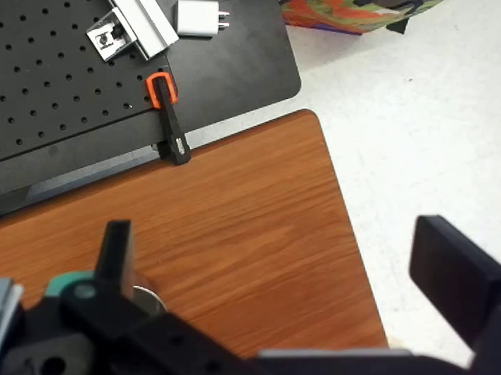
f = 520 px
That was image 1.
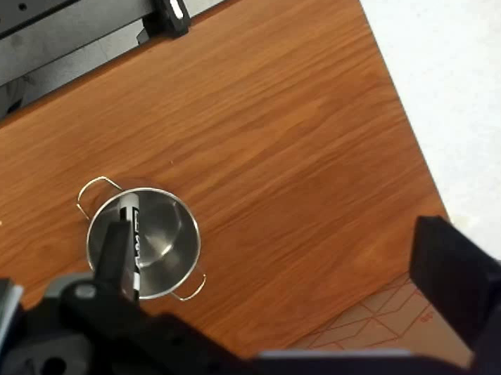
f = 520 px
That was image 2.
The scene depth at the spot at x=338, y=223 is 54.7 centimeters.
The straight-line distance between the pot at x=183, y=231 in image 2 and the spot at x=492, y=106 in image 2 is 128.0 centimeters.
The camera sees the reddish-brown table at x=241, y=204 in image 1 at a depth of 61.6 centimeters.
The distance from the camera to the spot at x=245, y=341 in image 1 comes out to 63.7 centimeters.
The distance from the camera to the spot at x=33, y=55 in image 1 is 54.0 centimeters.
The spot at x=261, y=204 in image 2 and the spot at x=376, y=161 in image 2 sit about 12.7 centimeters from each other.
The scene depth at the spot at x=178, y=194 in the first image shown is 59.4 centimeters.
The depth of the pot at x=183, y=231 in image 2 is 46.2 centimeters.
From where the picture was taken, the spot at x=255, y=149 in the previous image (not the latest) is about 61.3 centimeters away.
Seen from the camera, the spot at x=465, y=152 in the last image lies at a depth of 149.6 centimeters.
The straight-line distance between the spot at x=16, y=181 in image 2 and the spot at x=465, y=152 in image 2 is 132.1 centimeters.
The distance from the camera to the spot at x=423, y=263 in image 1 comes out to 16.3 centimeters.
